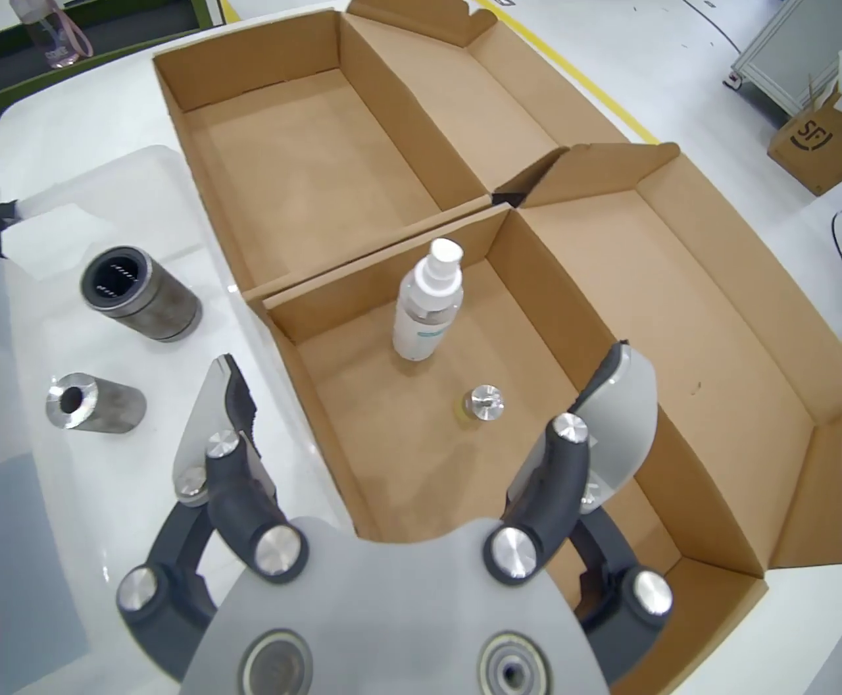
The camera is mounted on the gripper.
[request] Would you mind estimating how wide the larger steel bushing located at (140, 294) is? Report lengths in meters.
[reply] 0.052 meters
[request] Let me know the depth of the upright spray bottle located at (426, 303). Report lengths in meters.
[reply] 0.177 meters
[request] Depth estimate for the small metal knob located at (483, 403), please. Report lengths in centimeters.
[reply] 21.8 centimeters
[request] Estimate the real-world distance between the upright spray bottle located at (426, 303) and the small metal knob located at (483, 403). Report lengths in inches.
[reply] 3.5 inches
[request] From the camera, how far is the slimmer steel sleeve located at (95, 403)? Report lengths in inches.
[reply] 7.8 inches
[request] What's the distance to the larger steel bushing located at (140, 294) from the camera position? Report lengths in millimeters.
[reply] 207 millimeters
